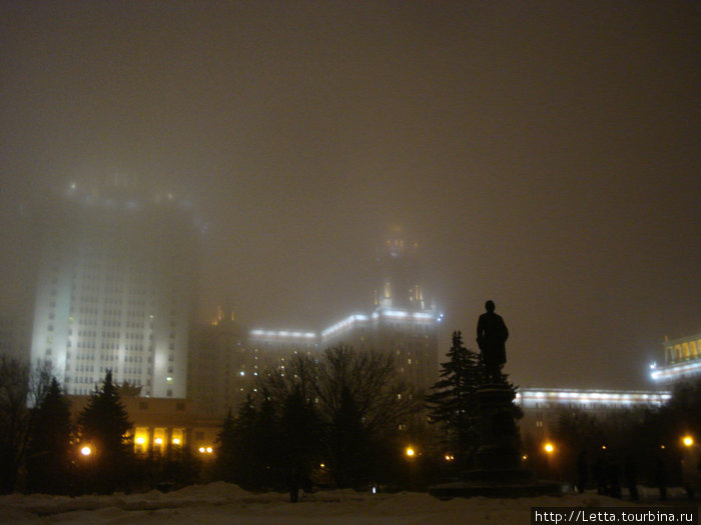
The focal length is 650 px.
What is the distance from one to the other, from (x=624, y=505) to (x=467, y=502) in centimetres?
348

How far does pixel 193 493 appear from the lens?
24828mm

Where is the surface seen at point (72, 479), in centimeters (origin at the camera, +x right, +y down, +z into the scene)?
(-1667, 1303, 3919)

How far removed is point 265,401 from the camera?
41062mm

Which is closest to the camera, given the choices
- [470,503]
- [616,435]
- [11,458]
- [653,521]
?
[653,521]

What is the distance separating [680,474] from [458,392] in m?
19.0

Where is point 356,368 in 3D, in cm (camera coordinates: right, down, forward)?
(33, 645, 3969)

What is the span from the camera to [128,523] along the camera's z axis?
14.1 metres

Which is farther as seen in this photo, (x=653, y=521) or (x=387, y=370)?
(x=387, y=370)

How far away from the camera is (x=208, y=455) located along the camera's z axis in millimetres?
76188

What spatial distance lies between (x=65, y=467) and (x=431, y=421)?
23.6m

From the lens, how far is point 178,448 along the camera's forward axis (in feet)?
183

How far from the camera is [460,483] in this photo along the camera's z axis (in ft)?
60.8

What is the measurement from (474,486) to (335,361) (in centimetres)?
2290

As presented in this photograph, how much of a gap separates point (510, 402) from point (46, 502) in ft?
47.8

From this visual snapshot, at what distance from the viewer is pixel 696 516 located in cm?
1288

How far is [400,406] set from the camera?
42.8m

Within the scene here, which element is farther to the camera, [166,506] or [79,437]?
[79,437]

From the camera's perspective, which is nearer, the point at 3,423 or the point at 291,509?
the point at 291,509

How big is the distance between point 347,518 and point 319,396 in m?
24.3

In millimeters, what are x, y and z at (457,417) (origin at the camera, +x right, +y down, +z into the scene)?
(6937, 10096, 42500)

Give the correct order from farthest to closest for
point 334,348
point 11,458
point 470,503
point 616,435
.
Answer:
point 616,435
point 334,348
point 11,458
point 470,503

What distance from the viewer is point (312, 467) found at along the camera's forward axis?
38.8 m
